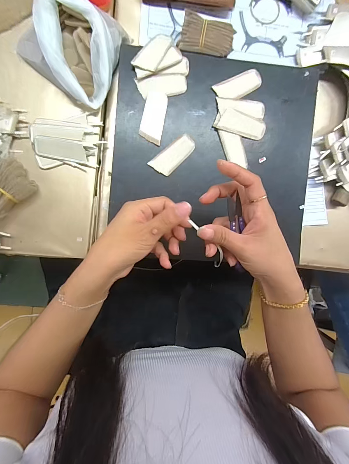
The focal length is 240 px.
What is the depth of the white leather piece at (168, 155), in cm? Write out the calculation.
Edge pixels: (155, 171), (193, 141)
True size ≈ 7.2 cm
Apparent size = √((193 − 155)² + (171 − 141)²) = 48 px
Depth = focal length × true size ÷ apparent size = 240 × 7.2 ÷ 48 = 36.0 cm
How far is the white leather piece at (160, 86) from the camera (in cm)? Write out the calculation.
Edge pixels: (137, 89), (187, 82)
True size ≈ 7.2 cm
Apparent size = √((187 − 137)² + (89 − 82)²) = 50 px
Depth = focal length × true size ÷ apparent size = 240 × 7.2 ÷ 50 = 34.6 cm
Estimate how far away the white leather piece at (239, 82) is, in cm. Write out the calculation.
Edge pixels: (216, 96), (261, 76)
True size ≈ 7.2 cm
Apparent size = √((261 − 216)² + (96 − 76)²) = 49 px
Depth = focal length × true size ÷ apparent size = 240 × 7.2 ÷ 49 = 35.3 cm
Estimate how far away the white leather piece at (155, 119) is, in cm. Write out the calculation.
Edge pixels: (158, 92), (148, 141)
True size ≈ 7.3 cm
Apparent size = √((158 − 148)² + (141 − 92)²) = 50 px
Depth = focal length × true size ÷ apparent size = 240 × 7.3 ÷ 50 = 35.0 cm
